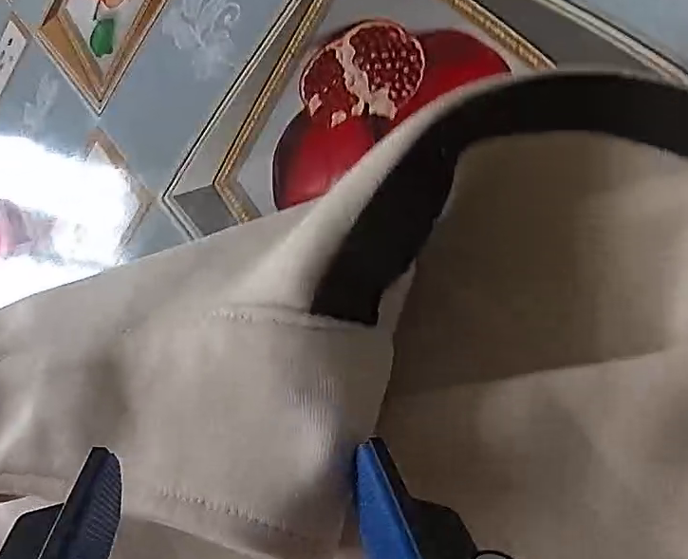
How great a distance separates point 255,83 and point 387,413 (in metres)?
0.127

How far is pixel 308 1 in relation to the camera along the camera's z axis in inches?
7.52

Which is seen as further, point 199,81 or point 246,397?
point 199,81

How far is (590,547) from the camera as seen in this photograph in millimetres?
105

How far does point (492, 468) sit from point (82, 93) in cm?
26.4

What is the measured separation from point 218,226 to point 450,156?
100 millimetres

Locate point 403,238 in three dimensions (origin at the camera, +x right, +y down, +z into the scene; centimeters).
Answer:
(1.3, -0.9, 12.9)

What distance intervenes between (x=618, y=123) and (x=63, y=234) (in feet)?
0.806

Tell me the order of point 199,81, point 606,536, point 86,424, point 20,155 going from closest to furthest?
point 606,536 < point 86,424 < point 199,81 < point 20,155

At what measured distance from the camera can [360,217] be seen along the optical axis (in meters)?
0.125

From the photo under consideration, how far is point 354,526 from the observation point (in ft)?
0.425

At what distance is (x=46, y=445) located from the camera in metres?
0.174

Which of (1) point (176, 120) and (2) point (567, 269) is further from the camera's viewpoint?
(1) point (176, 120)

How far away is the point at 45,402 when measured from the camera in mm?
177

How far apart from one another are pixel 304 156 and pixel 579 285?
0.099 m

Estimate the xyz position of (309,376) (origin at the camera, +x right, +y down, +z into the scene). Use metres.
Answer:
(-0.007, 0.021, 0.127)

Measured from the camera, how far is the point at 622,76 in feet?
0.374

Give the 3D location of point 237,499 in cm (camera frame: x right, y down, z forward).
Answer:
(-2.4, 5.2, 13.0)

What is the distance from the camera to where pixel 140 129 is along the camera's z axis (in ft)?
0.773

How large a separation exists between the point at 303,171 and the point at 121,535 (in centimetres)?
14.4

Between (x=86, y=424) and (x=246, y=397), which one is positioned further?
(x=86, y=424)

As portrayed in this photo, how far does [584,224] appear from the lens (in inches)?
4.72

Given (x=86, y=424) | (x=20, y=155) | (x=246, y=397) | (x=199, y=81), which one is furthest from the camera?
(x=20, y=155)
